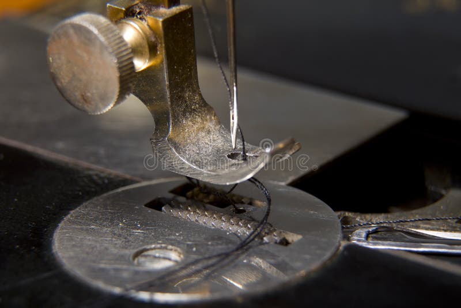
[INFO] the round metal plate at (x=173, y=243) camera range: 13.3 cm
[INFO] the brass colored metal part at (x=91, y=63) camera range: 12.8 cm
[INFO] point (x=246, y=211) camera range: 14.1 cm
[INFO] point (x=338, y=152) camera range: 17.1 cm
[INFO] point (x=38, y=175) camera range: 16.2 cm
[INFO] point (x=330, y=194) camera range: 16.9 cm
